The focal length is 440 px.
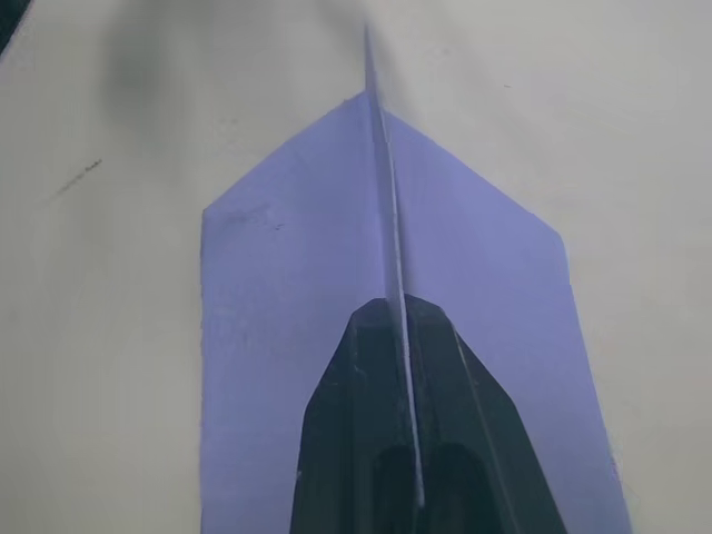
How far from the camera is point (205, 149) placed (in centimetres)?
13.9

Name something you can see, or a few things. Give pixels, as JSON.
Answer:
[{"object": "paper airplane", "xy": [384, 289]}]

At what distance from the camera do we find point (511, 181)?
0.126 meters

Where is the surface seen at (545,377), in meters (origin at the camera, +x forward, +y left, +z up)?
(0.108, -0.047, -0.028)

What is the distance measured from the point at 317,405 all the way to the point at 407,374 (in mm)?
15

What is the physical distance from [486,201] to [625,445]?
0.071 metres

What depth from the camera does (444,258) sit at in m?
0.116

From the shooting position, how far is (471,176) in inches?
5.04

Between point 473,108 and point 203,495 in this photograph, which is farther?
point 473,108

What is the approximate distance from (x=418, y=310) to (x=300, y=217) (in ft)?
0.179

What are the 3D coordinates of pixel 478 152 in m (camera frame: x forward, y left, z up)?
(0.131, -0.037, 0.034)

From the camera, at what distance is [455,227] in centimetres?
12.1

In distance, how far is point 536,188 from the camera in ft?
0.410

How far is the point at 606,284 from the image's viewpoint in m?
0.112

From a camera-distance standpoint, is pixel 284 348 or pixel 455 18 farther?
pixel 455 18

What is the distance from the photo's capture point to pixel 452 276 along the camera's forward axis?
11.5 cm

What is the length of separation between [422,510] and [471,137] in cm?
10.8

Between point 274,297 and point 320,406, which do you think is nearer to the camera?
point 320,406
